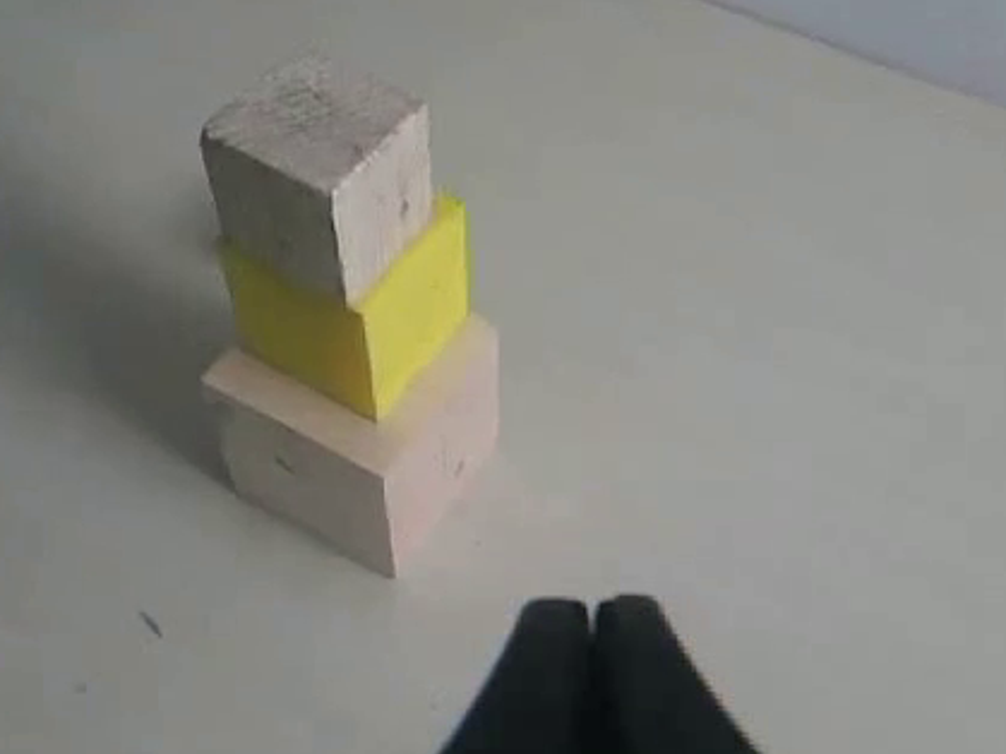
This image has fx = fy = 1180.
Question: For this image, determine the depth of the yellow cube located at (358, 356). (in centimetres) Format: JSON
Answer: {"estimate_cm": 39.9}

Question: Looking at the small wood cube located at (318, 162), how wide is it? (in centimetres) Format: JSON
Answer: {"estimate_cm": 7.5}

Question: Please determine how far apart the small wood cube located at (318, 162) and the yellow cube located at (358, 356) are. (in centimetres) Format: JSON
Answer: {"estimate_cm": 7.7}

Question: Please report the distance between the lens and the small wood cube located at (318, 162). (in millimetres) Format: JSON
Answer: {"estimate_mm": 348}

